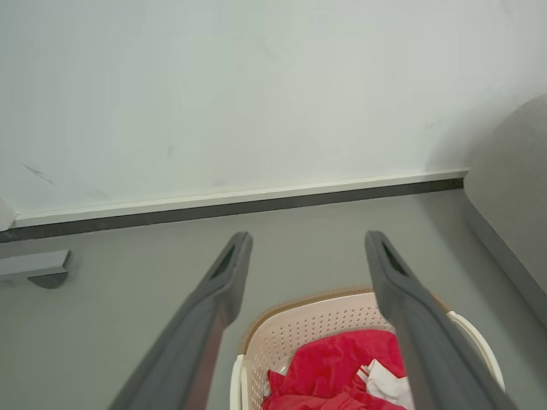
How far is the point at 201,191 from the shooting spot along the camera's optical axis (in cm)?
66.7

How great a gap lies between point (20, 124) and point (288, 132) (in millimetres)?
480

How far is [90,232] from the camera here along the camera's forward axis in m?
0.699

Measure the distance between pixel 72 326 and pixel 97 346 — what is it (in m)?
0.075

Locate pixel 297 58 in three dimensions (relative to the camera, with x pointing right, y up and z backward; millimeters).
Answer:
(42, 256, -490)

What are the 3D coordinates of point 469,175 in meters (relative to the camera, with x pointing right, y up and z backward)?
(0.426, 0.065, -0.561)

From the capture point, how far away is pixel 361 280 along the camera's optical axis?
56.5 centimetres

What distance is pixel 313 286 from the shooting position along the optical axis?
1.846 ft

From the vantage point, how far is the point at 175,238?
67.6cm

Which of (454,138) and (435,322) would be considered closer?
(435,322)

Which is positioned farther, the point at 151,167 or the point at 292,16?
the point at 151,167

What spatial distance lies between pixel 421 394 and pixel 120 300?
0.629 m

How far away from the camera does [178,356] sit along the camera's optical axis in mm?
61

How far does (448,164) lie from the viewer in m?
0.691

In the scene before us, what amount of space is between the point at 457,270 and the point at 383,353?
0.290m

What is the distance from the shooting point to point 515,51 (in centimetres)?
50.4

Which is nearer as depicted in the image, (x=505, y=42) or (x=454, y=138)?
(x=505, y=42)

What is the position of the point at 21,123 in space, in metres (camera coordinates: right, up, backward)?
(-0.442, 0.144, -0.522)

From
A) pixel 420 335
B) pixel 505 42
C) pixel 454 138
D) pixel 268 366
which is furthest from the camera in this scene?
pixel 454 138

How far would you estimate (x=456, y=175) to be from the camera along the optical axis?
27.86 inches

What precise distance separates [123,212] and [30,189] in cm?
18.0

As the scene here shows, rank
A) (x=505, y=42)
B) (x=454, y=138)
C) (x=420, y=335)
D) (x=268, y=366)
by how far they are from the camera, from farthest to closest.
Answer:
(x=454, y=138)
(x=505, y=42)
(x=268, y=366)
(x=420, y=335)

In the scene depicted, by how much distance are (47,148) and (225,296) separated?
643 mm
